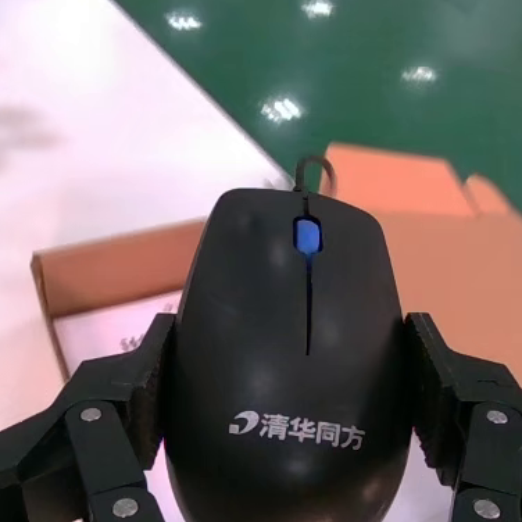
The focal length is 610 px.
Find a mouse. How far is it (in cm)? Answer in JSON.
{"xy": [286, 396], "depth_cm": 12.6}
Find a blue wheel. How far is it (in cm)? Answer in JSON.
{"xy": [304, 236], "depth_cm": 14.8}
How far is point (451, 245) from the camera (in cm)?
42.5
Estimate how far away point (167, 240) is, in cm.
35.1
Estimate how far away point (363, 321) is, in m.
0.140
